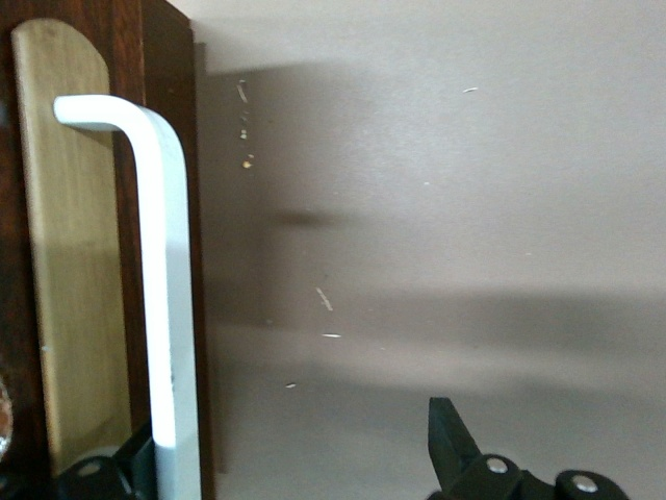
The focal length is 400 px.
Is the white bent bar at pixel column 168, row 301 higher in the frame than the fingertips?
yes

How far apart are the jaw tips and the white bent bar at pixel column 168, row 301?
7.9 cm

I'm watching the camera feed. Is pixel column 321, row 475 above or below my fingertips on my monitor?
below

